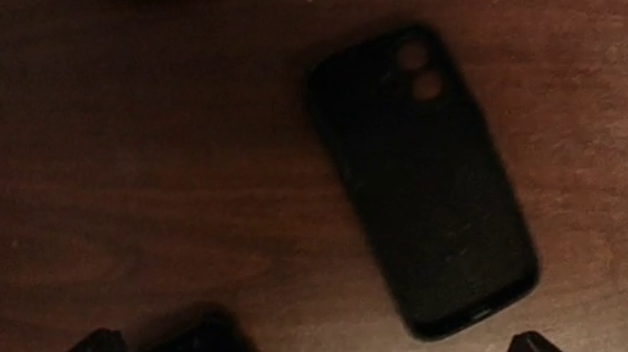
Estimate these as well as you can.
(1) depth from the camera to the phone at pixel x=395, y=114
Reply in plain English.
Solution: Along the camera's viewing axis, the phone at pixel x=395, y=114 is 23.8 centimeters out.
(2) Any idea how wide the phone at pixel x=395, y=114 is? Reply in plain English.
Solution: Edge to edge, the phone at pixel x=395, y=114 spans 7.7 centimeters.
